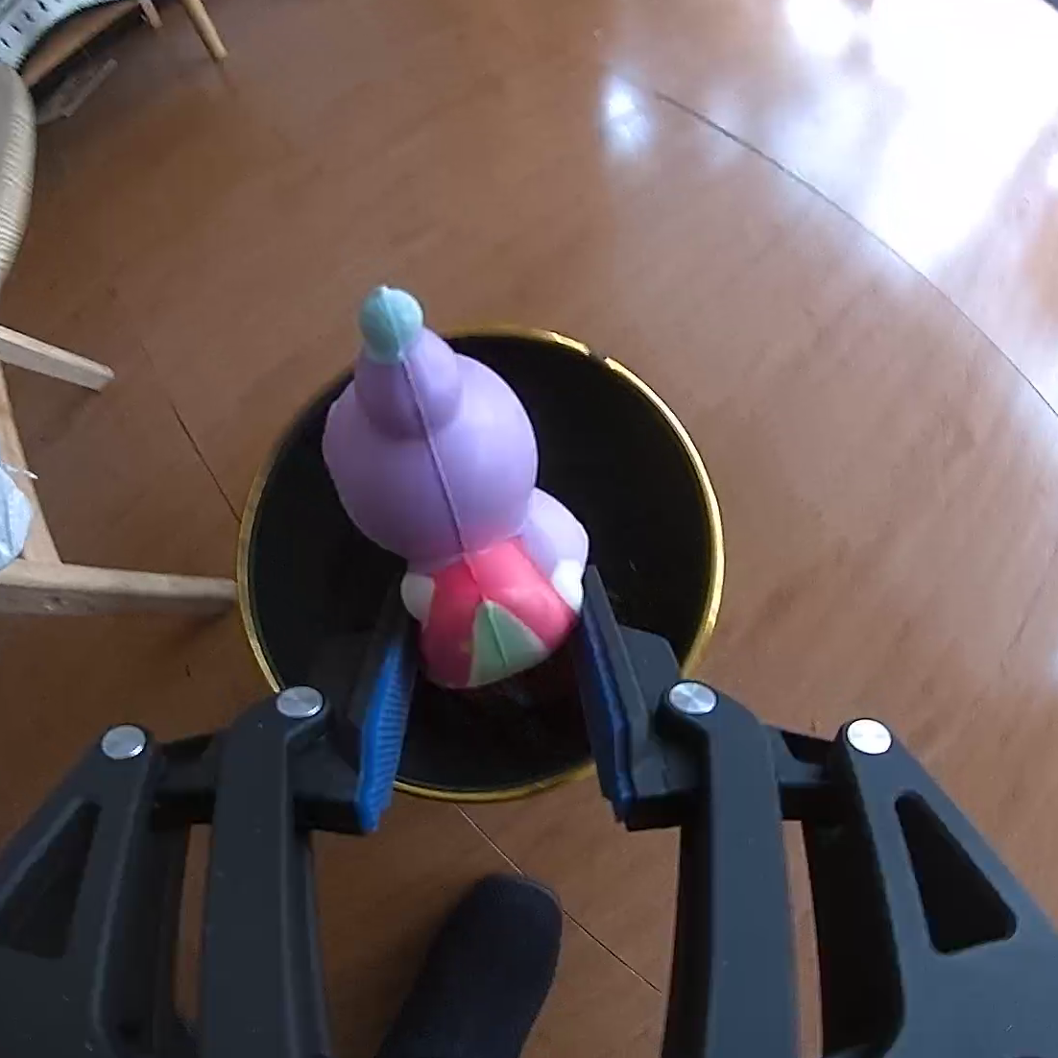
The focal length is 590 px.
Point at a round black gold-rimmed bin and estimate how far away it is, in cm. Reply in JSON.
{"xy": [617, 457], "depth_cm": 33.8}
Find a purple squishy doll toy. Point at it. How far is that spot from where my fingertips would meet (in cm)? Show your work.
Where the fingertips would meet: pixel (500, 610), depth ≈ 12.9 cm
Purple squishy doll toy: pixel (425, 440), depth ≈ 9.6 cm
Ahead = object depth - fingertip depth = 9.6 - 12.9 = -3.3 cm
Right of the fingertips ≈ -1.3 cm
Down from the fingertips ≈ -3.8 cm
Distance = √(ahead² + right² + down²) = √((-3.3)² + (-1.3)² + (-3.8)²) = 5.2 cm
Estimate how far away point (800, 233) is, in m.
0.629
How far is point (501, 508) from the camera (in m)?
0.104
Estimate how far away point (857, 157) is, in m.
0.672
